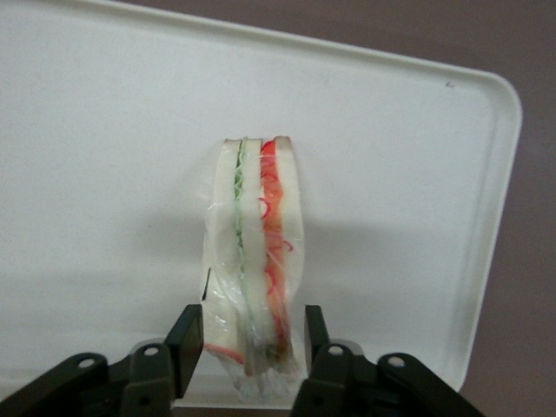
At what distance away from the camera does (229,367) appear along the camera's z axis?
17.4 centimetres

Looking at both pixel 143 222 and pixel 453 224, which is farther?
pixel 453 224

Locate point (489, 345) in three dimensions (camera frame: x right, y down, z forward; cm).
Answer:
(17.7, 11.2, 28.4)

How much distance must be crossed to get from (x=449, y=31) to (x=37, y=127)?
288 millimetres

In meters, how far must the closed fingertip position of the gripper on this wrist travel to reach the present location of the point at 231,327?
0.017

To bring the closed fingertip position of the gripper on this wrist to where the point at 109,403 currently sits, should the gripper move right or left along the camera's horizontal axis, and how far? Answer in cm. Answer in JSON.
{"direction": "left", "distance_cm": 4.0}

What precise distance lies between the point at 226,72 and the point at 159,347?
0.177 metres

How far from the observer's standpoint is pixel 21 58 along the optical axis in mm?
208

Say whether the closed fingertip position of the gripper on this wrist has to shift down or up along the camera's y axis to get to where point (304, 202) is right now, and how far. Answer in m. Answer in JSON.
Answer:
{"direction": "up", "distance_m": 0.060}

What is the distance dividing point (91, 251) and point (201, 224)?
0.251ft

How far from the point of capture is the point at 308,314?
0.474ft

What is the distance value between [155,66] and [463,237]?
0.258 m

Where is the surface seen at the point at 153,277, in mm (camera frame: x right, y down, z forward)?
(-90, 46, 238)

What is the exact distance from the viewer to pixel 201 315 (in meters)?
0.158

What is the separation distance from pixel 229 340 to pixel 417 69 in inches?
8.66

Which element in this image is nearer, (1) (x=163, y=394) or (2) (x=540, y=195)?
(1) (x=163, y=394)

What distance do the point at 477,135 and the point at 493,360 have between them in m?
0.191

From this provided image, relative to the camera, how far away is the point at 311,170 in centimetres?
24.1

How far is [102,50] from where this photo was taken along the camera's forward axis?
0.213 meters

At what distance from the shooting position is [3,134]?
21.3 cm

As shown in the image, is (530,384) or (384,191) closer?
(384,191)

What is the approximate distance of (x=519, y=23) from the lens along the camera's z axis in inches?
9.66

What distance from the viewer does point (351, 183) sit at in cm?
24.7

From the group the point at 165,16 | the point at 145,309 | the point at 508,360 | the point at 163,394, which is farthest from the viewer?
the point at 508,360

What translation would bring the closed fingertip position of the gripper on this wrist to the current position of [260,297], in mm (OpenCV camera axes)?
(2, -10, 6)

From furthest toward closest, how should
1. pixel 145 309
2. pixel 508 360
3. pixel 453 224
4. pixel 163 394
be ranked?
1. pixel 508 360
2. pixel 453 224
3. pixel 145 309
4. pixel 163 394

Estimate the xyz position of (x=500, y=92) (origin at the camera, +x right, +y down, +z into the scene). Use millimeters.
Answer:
(164, -90, 249)
